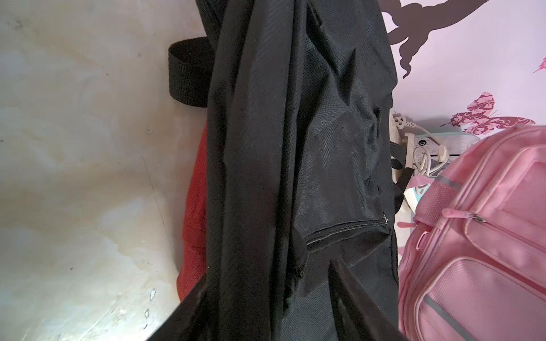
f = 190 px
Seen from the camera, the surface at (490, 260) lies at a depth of 24 cm.
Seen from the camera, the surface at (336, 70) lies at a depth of 15 cm.
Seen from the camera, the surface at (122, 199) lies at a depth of 11 cm.
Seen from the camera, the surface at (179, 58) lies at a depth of 12 cm.
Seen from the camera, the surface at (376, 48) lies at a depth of 22 cm.
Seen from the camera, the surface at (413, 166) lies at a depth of 55 cm.
